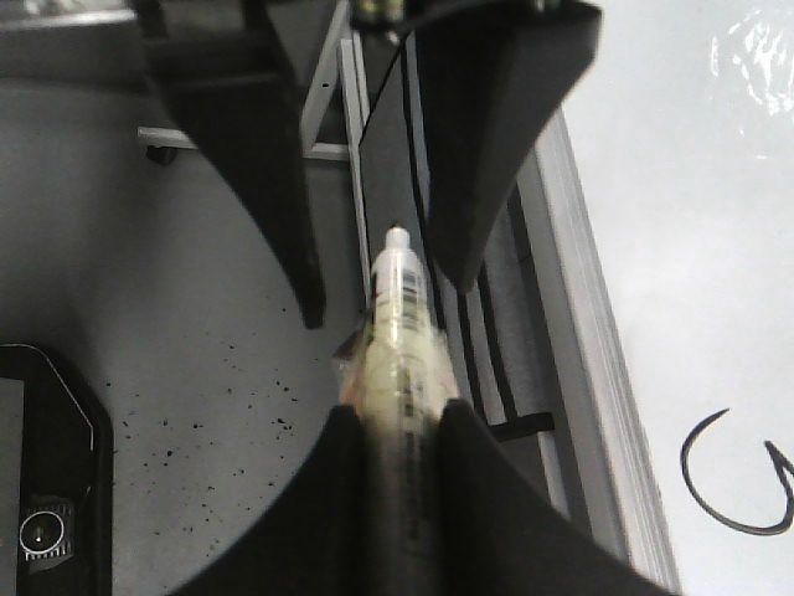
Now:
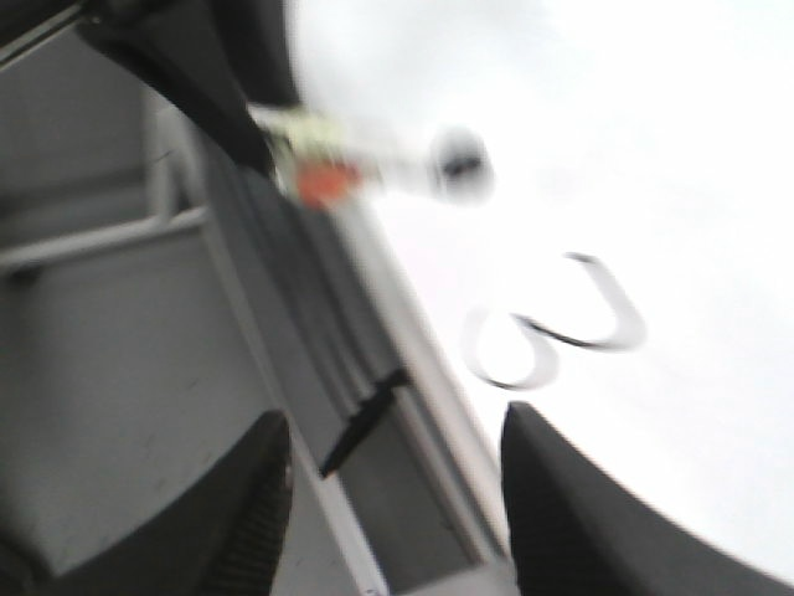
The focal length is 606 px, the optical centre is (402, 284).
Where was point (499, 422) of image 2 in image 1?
[695, 553]
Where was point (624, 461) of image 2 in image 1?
out of view
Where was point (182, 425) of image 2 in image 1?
[259, 345]
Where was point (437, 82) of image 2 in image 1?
[756, 138]
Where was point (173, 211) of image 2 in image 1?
[314, 139]
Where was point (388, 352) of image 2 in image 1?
[542, 392]
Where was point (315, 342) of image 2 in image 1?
[450, 340]
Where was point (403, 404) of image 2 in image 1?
[537, 451]
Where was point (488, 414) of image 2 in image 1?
[683, 537]
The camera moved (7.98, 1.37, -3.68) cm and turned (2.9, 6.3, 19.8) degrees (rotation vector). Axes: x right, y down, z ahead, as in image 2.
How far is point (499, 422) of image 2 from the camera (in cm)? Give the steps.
Match in image 1: (695, 553)
Lens distortion: small
Without the rotation = (695, 553) rotated by (-2.9, -6.3, -19.8) degrees = (697, 473)
Parallax in x = 697 - 499 = 198 px
Pixels from centre = 697 - 402 = 295 px
Depth = (focal length * move right - pixels from centre * move ahead) / parallax = (606 * 7.98 - 295 * (-3.68)) / 198 = (4835.88 - (-1085.6)) / 198 = 5921.48 / 198 = 29.9 cm
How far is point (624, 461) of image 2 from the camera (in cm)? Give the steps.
Match in image 1: out of view, so can't triangulate
Depth by eye ~ 26.9 cm
